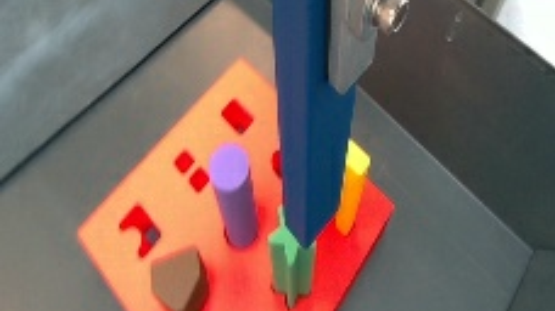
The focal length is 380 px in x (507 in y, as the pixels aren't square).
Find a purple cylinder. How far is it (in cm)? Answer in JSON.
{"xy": [230, 173], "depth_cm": 29.7}
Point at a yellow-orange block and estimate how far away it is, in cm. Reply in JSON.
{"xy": [359, 164], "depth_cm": 30.3}
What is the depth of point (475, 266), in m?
0.422
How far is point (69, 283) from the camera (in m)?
0.402
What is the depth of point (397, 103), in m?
0.487
